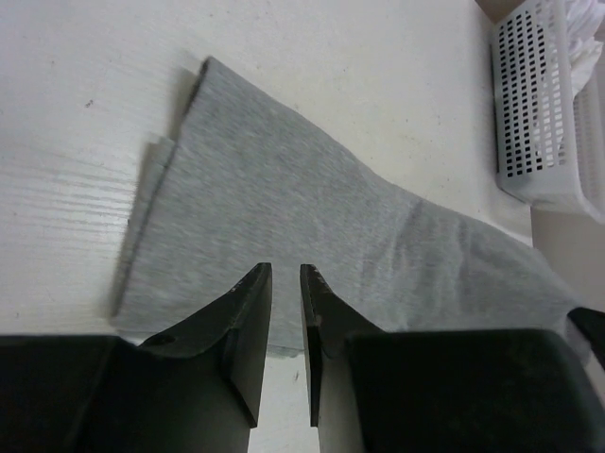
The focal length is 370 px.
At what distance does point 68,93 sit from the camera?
179 millimetres

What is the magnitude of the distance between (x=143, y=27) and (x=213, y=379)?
21.8 cm

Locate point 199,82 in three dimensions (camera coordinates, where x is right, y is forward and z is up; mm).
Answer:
(-59, 227, 92)

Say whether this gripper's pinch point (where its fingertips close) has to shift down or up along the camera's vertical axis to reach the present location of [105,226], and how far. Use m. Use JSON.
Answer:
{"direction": "up", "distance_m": 0.019}

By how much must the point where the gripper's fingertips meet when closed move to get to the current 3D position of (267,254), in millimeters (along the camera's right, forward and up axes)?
(-15, 102, 1)

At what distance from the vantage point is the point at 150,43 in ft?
0.68

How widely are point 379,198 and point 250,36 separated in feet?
0.57

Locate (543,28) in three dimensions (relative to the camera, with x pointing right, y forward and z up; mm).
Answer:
(352, 518, 289)

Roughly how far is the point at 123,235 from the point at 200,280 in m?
0.05

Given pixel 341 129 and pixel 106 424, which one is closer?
pixel 106 424

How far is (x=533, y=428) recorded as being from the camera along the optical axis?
0.094ft

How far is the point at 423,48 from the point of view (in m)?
0.43

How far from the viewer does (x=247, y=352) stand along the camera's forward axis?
83 mm

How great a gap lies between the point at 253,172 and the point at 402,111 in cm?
21.6

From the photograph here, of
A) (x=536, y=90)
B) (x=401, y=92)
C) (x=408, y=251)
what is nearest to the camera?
(x=408, y=251)

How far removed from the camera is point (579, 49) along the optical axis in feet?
2.10

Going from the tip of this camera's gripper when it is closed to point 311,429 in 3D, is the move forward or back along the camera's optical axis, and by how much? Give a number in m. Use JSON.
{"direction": "back", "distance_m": 0.077}

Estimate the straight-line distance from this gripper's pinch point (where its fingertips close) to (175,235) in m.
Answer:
0.09

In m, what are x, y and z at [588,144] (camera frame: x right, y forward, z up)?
(0.520, 0.647, 0.154)

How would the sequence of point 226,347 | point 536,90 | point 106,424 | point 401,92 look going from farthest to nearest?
1. point 536,90
2. point 401,92
3. point 226,347
4. point 106,424

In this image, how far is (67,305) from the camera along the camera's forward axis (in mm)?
171

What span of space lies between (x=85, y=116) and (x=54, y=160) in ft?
0.09

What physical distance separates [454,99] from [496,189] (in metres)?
0.16

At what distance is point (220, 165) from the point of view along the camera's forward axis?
23.3cm

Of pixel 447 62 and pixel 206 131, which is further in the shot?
pixel 447 62

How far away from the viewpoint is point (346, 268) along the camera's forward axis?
0.30 meters
